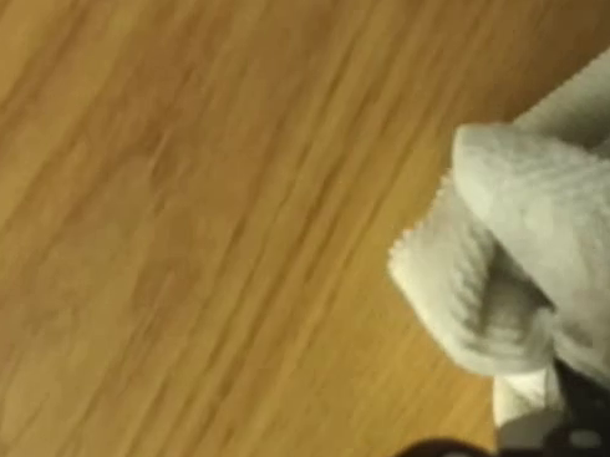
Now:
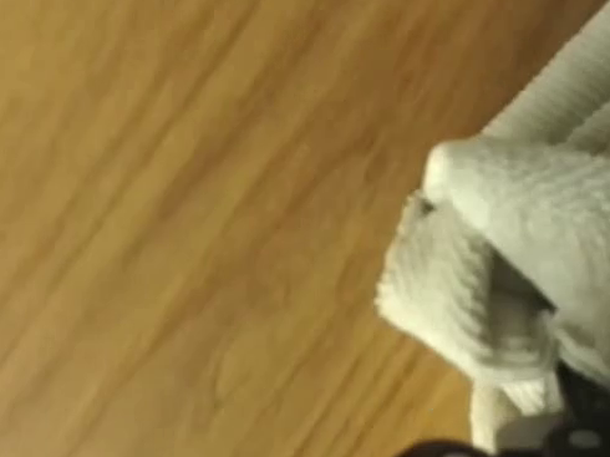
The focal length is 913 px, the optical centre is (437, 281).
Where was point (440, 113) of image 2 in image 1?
[227, 108]
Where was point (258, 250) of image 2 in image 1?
[35, 269]
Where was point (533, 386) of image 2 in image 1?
moved
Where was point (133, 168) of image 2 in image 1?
out of view
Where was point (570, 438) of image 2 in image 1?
on the gripper
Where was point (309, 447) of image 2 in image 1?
out of view
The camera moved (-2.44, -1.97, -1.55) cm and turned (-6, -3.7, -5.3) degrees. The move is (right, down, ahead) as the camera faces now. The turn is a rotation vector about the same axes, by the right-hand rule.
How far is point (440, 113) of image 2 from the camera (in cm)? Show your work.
In image 1: (227, 108)
Lens distortion: small
With the camera's turn undone = (227, 108) rotated by (6, 3.7, 5.3) degrees = (305, -7)
Parallax in x = 305 - 440 = -135 px
Pixels from centre = 305 - 437 = -132 px
Depth = (focal length * move right - pixels from centre * move ahead) / parallax = (913 * (-2.44) - (-132) * (-1.55)) / (-135) = (-2227.72 - 204.6) / (-135) = -2432.32 / (-135) = 18.0 cm
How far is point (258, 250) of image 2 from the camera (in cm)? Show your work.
In image 1: (35, 269)
Lens distortion: small
With the camera's turn undone = (35, 269) rotated by (6, 3.7, 5.3) degrees = (107, 141)
Parallax in x = 107 - 258 = -151 px
Pixels from centre = 107 - 437 = -330 px
Depth = (focal length * move right - pixels from centre * move ahead) / parallax = (913 * (-2.44) - (-330) * (-1.55)) / (-151) = (-2227.72 - 511.5) / (-151) = -2739.22 / (-151) = 18.1 cm
